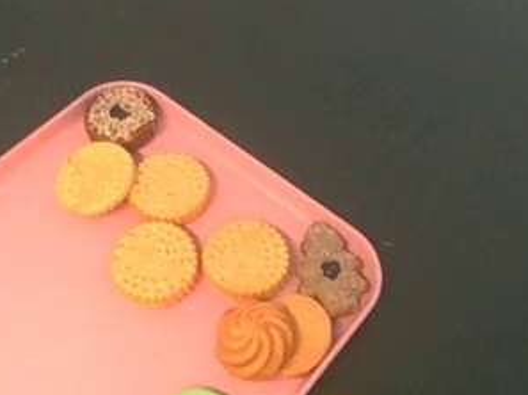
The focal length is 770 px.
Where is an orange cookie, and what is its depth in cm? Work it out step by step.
Pixel: (157, 246)
Opposite edges: (112, 264), (198, 264)
Apparent size = 198 - 112 = 86 px
True size ≈ 4.5 cm
Depth = focal length · true size / apparent size = 770 · 4.5 / 86 = 40.3 cm
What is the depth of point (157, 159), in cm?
45.6
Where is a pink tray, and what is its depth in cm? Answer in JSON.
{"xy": [38, 383], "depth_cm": 37.7}
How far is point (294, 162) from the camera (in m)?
0.48
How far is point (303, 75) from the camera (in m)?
0.53
